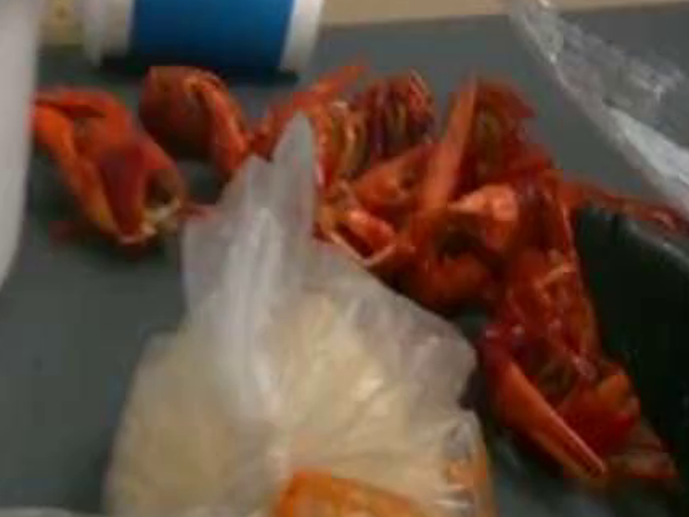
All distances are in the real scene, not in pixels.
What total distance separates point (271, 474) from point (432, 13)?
0.452 m

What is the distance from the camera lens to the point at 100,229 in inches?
11.43

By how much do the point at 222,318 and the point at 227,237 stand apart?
0.043 ft

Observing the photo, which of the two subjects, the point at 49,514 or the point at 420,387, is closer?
the point at 420,387

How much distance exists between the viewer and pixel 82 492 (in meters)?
0.200

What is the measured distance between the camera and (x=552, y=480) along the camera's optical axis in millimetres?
237

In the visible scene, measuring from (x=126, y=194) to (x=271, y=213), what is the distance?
0.426ft

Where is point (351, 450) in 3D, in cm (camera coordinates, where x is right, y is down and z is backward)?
(0.1, 2.6, -14.7)

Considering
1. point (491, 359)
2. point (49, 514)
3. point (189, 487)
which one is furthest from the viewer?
point (491, 359)

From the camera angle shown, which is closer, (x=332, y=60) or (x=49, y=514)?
(x=49, y=514)

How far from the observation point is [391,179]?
0.298m

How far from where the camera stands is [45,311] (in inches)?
9.88

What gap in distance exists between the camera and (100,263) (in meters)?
0.275

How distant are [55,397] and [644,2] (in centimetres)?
54.7

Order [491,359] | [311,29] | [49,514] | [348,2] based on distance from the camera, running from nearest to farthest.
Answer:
1. [49,514]
2. [491,359]
3. [311,29]
4. [348,2]

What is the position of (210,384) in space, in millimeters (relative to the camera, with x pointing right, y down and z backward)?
(-26, 18, -150)

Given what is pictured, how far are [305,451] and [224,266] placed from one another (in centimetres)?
3.1

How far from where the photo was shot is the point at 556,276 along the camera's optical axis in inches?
9.96

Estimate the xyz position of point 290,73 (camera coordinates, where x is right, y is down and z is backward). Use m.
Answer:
(-0.030, -0.077, -0.438)

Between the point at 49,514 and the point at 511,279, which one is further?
the point at 511,279

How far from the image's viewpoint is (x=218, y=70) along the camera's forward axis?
1.360 ft

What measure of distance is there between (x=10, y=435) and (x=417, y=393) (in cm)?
12.1

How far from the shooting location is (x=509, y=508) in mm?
225
